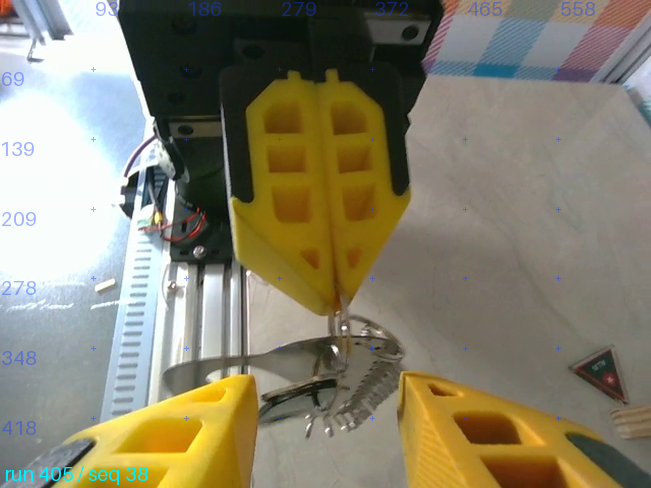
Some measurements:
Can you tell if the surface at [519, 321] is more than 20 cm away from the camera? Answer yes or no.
yes

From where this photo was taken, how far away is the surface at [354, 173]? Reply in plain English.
The surface at [354, 173] has a depth from the camera of 11.0 cm.

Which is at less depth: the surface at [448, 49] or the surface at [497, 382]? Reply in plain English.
Of the surface at [448, 49] and the surface at [497, 382], the camera is closer to the surface at [497, 382].

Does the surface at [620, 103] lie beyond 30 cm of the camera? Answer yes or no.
yes

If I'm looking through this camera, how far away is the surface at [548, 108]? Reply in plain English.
In camera coordinates, the surface at [548, 108] has a depth of 69.2 cm.

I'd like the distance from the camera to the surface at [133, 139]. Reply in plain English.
Along the camera's viewing axis, the surface at [133, 139] is 53.6 cm out.

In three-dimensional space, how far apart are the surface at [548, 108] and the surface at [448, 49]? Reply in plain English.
The surface at [548, 108] and the surface at [448, 49] sit about 20.5 cm from each other.

